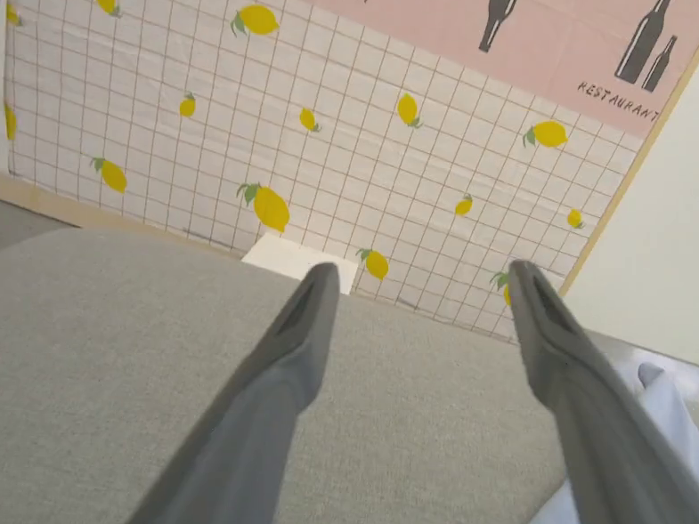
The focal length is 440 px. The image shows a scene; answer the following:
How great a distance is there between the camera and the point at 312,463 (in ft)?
0.922

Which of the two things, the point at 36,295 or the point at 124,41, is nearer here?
the point at 36,295

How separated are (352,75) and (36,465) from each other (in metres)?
0.762

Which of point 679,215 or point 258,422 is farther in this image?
point 679,215

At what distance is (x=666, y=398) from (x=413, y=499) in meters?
0.310

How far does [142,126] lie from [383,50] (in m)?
0.521

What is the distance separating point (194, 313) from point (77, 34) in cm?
79.2

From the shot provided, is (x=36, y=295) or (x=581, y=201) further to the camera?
(x=581, y=201)

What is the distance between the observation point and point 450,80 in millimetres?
800

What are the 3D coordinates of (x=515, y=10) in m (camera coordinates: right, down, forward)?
(0.295, -0.455, 0.730)

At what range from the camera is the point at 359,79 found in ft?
2.709

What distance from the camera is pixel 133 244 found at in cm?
46.6

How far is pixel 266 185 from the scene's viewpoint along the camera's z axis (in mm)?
955

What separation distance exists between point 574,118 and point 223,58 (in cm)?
69.0

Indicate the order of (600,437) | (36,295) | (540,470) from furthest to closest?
1. (36,295)
2. (540,470)
3. (600,437)

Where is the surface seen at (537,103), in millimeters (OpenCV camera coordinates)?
(361, -308, 792)

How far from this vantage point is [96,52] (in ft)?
2.891

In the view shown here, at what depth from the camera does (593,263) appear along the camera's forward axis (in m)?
1.083

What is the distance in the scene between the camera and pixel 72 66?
90.2 cm

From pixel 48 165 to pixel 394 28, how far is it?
2.648 ft

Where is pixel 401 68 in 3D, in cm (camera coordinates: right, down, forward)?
(9.7, -36.9, 80.4)

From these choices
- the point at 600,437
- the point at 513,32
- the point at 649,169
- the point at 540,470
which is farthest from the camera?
the point at 649,169

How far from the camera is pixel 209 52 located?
2.783 ft
